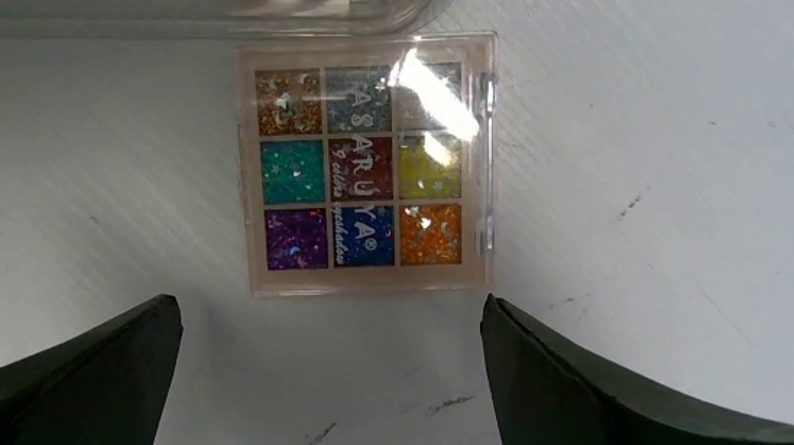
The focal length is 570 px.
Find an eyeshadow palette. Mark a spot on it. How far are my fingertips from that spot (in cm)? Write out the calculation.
Where the fingertips would meet: at (329, 311), depth ≈ 14.9 cm
Eyeshadow palette: at (368, 132), depth ≈ 15.7 cm
Forward = object depth - fingertip depth = 15.7 - 14.9 = 0.8 cm
Right of the fingertips ≈ 1.0 cm
Down from the fingertips ≈ -4.9 cm
Total distance = √(forward² + right² + down²) = √(0.8² + 1.0² + (-4.9)²) = 5.1 cm
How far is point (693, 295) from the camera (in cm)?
16.8
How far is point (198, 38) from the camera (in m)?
0.16
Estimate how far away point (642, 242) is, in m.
0.17
